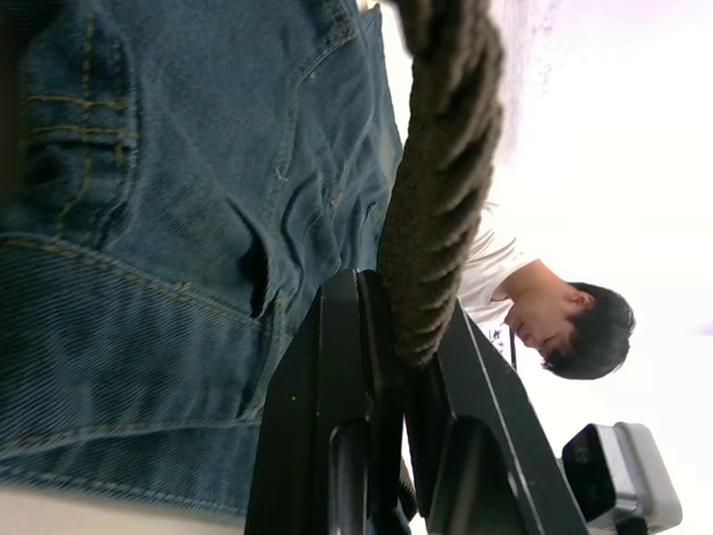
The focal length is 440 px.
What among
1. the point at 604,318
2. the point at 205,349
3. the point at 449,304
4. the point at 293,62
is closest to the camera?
the point at 449,304

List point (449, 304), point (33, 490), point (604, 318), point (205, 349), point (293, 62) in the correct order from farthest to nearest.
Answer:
point (604, 318) > point (293, 62) > point (205, 349) > point (33, 490) > point (449, 304)

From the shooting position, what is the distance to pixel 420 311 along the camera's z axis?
0.061 metres

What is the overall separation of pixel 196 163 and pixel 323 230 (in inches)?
4.09

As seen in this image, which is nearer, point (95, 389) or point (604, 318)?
point (95, 389)

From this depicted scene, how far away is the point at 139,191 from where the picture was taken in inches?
4.48

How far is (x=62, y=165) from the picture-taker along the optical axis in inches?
3.83

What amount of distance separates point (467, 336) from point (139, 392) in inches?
3.54

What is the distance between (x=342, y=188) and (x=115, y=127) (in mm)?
164

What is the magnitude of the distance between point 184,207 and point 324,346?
8.3 centimetres

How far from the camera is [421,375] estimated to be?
0.064 meters

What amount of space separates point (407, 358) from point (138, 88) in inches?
3.96

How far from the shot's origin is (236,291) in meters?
0.157

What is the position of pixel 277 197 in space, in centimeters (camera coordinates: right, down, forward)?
(-3.2, -2.9, 19.4)

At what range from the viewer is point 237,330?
0.506 ft

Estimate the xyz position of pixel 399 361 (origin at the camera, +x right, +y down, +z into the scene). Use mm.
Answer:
(7, 14, 64)

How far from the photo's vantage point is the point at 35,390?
89 millimetres

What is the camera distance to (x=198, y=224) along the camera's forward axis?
0.135 metres

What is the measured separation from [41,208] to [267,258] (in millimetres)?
86

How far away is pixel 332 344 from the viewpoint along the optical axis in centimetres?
6.5

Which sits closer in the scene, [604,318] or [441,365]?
[441,365]

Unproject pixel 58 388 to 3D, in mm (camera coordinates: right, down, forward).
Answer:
(-63, 27, 94)

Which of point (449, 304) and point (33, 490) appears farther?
point (33, 490)
